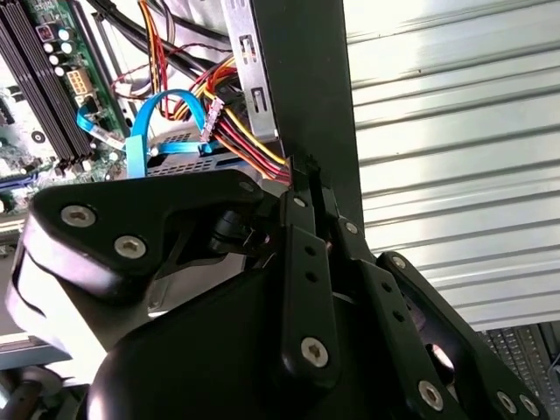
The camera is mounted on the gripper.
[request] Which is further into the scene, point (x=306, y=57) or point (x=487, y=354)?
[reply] Looks like point (x=306, y=57).
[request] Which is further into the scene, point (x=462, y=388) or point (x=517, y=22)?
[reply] Looks like point (x=517, y=22).
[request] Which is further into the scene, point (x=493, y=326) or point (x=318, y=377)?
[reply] Looks like point (x=493, y=326).
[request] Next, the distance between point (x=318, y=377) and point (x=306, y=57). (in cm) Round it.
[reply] My estimate is 13 cm.
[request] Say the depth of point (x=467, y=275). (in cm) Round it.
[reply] It's about 44 cm away.
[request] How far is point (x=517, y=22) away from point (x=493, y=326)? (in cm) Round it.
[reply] Looks like 40 cm.
